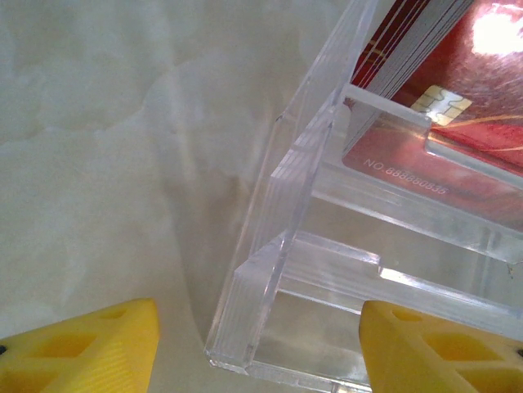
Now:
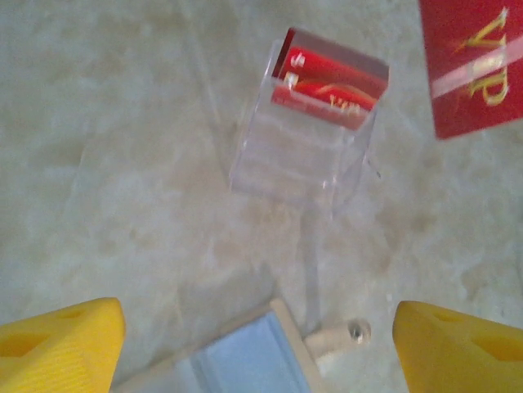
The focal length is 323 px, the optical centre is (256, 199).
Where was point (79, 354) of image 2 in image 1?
on the gripper
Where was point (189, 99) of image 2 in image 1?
[115, 112]
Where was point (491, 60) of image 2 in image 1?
out of view
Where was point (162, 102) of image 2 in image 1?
[39, 121]
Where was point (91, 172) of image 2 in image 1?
out of view
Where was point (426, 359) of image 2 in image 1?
on the gripper
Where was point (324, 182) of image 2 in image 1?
hidden
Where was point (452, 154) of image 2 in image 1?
out of view
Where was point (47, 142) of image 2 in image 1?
out of view
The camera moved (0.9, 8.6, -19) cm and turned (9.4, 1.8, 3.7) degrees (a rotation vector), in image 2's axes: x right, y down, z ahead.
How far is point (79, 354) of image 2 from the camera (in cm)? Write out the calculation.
Same point in image 1: it moves with the camera, so can't triangulate
Depth: about 7.3 cm
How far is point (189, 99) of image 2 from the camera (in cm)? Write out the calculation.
Same point in image 1: (115, 112)
Lens distortion: small
Corrected for the turn = (115, 112) rotated by (-9.4, -1.8, -3.7) degrees = (103, 175)
Parallax in x = 103 - 189 = -86 px
Pixels from centre = 103 - 256 = -153 px
Depth = (focal length * move right - pixels from centre * move ahead) / parallax = (323 * 0.9 - (-153) * (-19)) / (-86) = (290.7 - 2907) / (-86) = -2616.3 / (-86) = 30.4 cm
